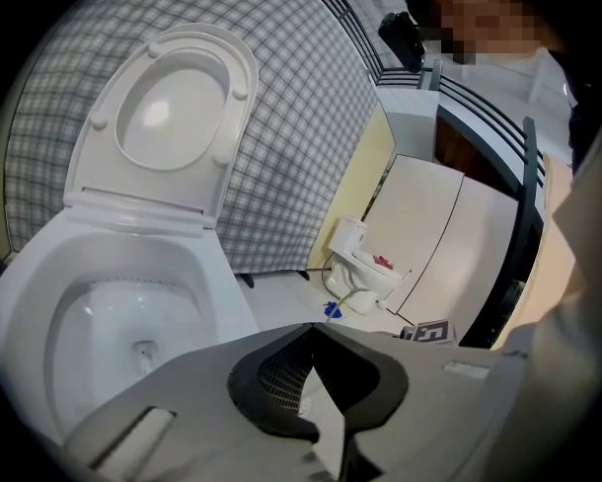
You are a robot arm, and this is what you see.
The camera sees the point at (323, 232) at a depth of 124.8 centimeters.
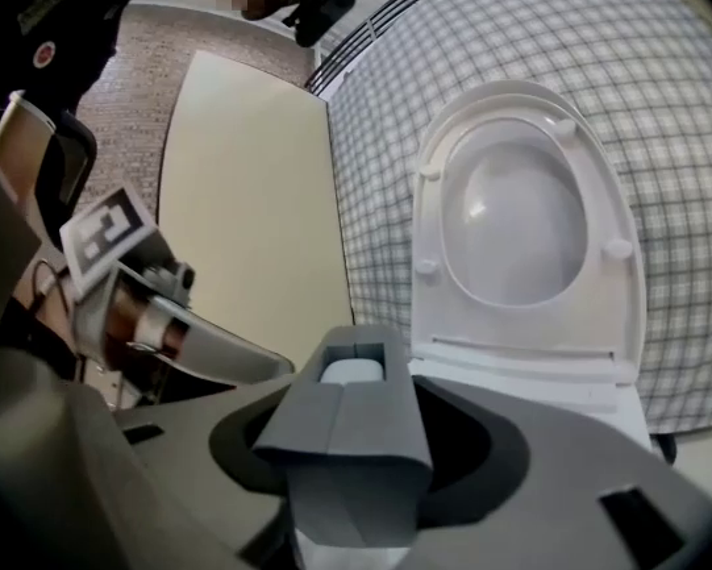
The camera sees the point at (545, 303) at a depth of 20.6 centimeters.
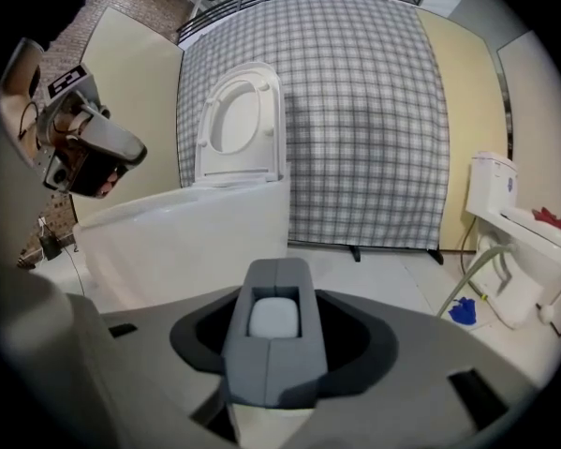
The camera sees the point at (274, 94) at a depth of 38.2 centimeters.
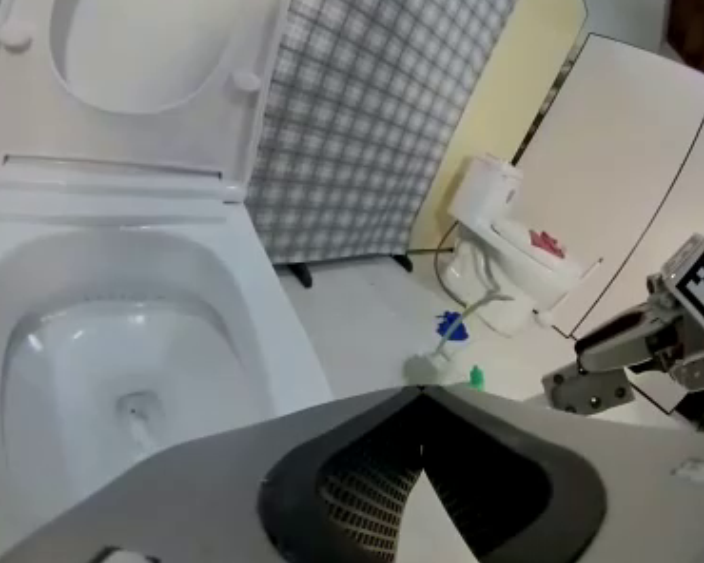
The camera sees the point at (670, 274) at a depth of 18.7 centimeters.
